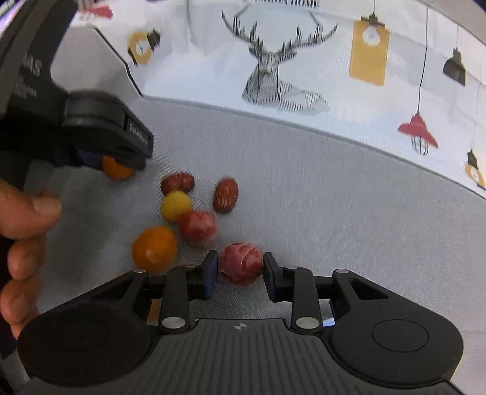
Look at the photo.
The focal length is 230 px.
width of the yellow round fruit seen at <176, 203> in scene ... 1.1 inches
